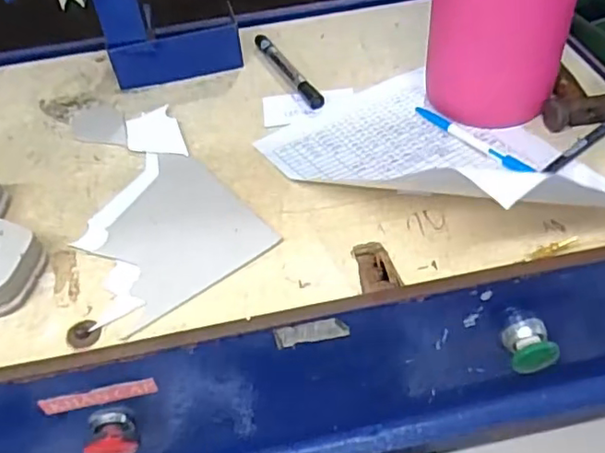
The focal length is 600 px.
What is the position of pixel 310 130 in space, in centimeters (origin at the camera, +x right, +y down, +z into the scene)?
(0.7, -9.1, 57.3)

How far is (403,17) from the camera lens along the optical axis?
710 mm

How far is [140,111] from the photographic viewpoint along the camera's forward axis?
60.9 centimetres

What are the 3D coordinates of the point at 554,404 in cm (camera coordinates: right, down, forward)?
(23.9, 16.9, 57.2)

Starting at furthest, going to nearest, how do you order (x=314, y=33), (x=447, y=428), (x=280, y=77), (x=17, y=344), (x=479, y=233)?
(x=314, y=33) → (x=280, y=77) → (x=447, y=428) → (x=479, y=233) → (x=17, y=344)

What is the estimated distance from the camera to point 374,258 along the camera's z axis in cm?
46.9

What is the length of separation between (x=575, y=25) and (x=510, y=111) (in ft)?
0.564

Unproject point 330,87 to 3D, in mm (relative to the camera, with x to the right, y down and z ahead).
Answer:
(29, -144, 623)

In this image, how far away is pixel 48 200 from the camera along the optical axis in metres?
0.526

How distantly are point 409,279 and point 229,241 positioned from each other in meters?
0.142

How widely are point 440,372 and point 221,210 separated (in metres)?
0.233

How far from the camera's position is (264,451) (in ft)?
1.792

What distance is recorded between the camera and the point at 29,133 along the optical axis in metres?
0.602

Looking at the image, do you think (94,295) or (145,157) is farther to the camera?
(145,157)

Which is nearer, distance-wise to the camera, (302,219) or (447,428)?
(302,219)

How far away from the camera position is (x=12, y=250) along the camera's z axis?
1.453 ft

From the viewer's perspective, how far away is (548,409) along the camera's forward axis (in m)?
0.574

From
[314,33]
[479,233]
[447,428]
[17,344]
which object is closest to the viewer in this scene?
[17,344]

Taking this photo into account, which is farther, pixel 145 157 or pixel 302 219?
pixel 145 157

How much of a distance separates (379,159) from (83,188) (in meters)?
0.264

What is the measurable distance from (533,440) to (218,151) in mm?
447

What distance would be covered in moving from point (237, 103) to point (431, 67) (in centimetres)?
19.3

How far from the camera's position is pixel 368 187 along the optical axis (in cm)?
51.4
